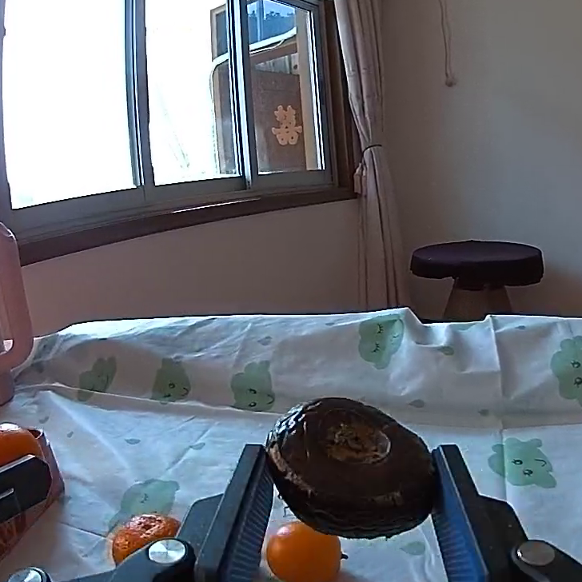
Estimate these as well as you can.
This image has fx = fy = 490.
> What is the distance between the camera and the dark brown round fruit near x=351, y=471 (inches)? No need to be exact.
4in
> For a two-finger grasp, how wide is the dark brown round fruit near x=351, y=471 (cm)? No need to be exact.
4cm
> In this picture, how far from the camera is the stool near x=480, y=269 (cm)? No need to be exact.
200cm
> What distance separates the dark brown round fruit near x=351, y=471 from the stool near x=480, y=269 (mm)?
1997mm
